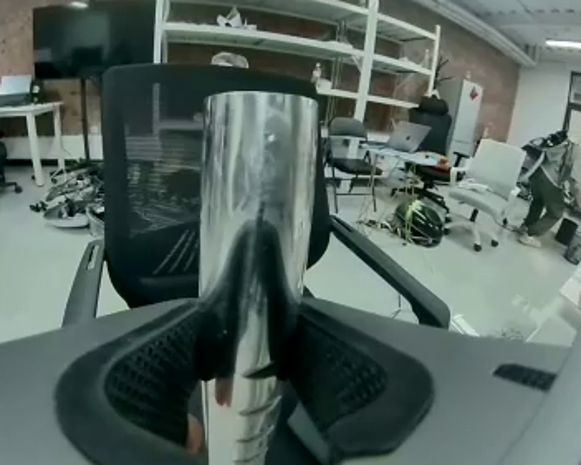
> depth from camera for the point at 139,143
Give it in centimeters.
39.6 centimeters
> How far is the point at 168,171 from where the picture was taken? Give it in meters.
0.436 meters
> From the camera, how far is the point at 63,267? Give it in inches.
43.3 inches
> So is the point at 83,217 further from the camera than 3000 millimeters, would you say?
No
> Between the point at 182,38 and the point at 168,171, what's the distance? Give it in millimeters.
2505 millimeters
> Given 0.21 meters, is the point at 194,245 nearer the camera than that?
No
